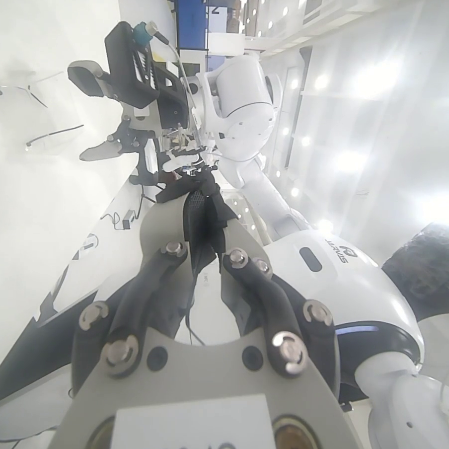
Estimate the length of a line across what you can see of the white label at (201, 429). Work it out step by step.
Physical size ≈ 3.4 cm
Opposite edges: (113, 429), (271, 429)
Apparent size = 271 - 113 = 158 px
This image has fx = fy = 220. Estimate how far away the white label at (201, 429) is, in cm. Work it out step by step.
Depth = focal length × physical size / apparent size = 220 × 3.4 / 158 = 4.7 cm
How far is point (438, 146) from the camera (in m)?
3.557
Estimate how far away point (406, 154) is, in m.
3.938
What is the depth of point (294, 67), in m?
5.902
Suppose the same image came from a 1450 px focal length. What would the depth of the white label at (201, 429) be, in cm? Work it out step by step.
Depth = focal length × physical size / apparent size = 1450 × 3.4 / 158 = 31.2 cm
